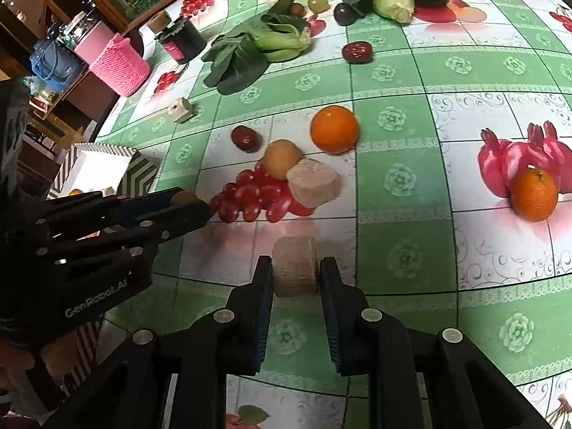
> Should someone behind the camera, looking the same way, grab the pink knitted basket at pixel (120, 67) with their left or right hand to avoid reaching across their body?
A) left B) right
A
> Which would be easier to squeeze onto a nearly full shelf, the pink knitted basket at pixel (120, 67) or the beige chunk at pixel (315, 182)?
A) the beige chunk B) the pink knitted basket
A
